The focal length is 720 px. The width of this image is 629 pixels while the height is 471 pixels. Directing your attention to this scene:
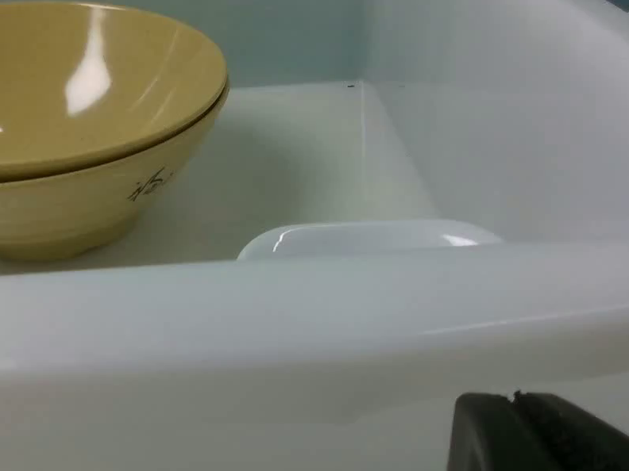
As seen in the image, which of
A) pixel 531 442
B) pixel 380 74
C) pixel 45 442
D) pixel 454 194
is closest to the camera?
pixel 531 442

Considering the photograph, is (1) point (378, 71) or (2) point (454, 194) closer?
(2) point (454, 194)

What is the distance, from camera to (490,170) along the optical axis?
361mm

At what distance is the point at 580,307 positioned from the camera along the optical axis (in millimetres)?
142

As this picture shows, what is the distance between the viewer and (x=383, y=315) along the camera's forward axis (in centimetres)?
13.7

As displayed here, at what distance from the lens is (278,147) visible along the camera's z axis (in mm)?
508

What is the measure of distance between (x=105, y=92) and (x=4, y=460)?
32.9 centimetres

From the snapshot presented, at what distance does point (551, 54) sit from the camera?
0.303m

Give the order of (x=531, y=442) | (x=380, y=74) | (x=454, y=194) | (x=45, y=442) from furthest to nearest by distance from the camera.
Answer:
(x=380, y=74), (x=454, y=194), (x=45, y=442), (x=531, y=442)

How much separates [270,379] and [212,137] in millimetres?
407

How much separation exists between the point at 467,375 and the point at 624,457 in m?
0.041

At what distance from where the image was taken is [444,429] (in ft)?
0.509

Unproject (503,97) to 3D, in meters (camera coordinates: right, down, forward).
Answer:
(0.087, -0.064, 0.347)

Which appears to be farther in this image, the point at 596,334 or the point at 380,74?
the point at 380,74

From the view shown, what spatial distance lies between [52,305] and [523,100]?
0.814 ft

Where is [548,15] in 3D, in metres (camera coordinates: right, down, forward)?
(0.094, -0.089, 0.307)

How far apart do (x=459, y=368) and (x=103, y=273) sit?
2.87 inches

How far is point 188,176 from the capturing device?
0.472 metres

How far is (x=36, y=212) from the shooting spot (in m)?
0.318

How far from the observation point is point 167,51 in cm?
40.9

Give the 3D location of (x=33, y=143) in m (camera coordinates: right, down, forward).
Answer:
(-0.169, -0.056, 0.422)

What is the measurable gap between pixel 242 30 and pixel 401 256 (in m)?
0.435

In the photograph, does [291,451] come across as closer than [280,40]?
Yes
